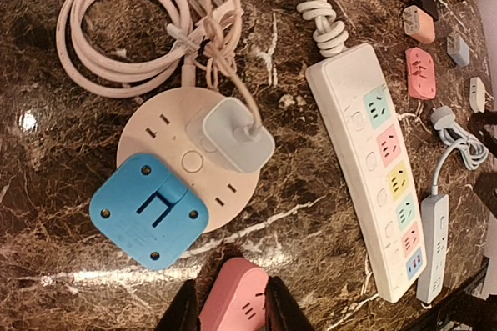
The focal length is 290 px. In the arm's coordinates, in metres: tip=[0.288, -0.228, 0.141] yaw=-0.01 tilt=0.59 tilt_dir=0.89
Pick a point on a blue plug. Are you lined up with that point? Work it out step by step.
Blue plug: at (148, 211)
Where the gripper would land: (182, 232)
Offset right in the picture ~ -0.020 m
Offset up in the picture ~ 0.015 m
Picture right, in the arm's axes = (cos(yaw), sin(yaw)) = (cos(-0.01), sin(-0.01)) = (1.000, -0.010)
Picture up, in the arm's axes = (-sin(yaw), cos(yaw)) = (0.010, 1.000)
Move = offset right * picture right + offset up * picture up = -0.020 * (1.000, -0.010) + 0.015 * (0.010, 1.000) = (-0.020, 0.015) m
Goal = tip + move = (0.288, -0.228) + (-0.020, 0.015) = (0.268, -0.213) m
Length of the move = sqrt((-0.020)**2 + 0.015**2) = 0.025 m
Lined up (within 0.02 m)? 0.025 >= 0.02, so no
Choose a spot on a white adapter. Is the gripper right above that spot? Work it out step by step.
White adapter: at (233, 137)
Where the gripper would land: (182, 232)
Offset right in the picture ~ 0.023 m
Offset up in the picture ~ 0.056 m
Picture right, in the arm's axes = (cos(yaw), sin(yaw)) = (cos(-0.01), sin(-0.01)) = (1.000, -0.010)
Picture up, in the arm's axes = (-sin(yaw), cos(yaw)) = (0.010, 1.000)
Move = offset right * picture right + offset up * picture up = 0.023 * (1.000, -0.010) + 0.056 * (0.010, 1.000) = (0.024, 0.056) m
Goal = tip + move = (0.288, -0.228) + (0.024, 0.056) = (0.312, -0.172) m
Length of the move = sqrt(0.024**2 + 0.056**2) = 0.061 m
Lined up (within 0.02 m)? 0.061 >= 0.02, so no
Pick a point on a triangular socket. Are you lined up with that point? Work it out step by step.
Triangular socket: at (235, 304)
Where the gripper would land: (182, 232)
Offset right in the picture ~ 0.039 m
Offset up in the picture ~ -0.068 m
Picture right, in the arm's axes = (cos(yaw), sin(yaw)) = (cos(-0.01), sin(-0.01)) = (1.000, -0.010)
Picture up, in the arm's axes = (-sin(yaw), cos(yaw)) = (0.010, 1.000)
Move = offset right * picture right + offset up * picture up = 0.039 * (1.000, -0.010) + (-0.068) * (0.010, 1.000) = (0.038, -0.068) m
Goal = tip + move = (0.288, -0.228) + (0.038, -0.068) = (0.326, -0.296) m
Length of the move = sqrt(0.038**2 + (-0.068)**2) = 0.078 m
Lined up (within 0.02 m)? 0.078 >= 0.02, so no
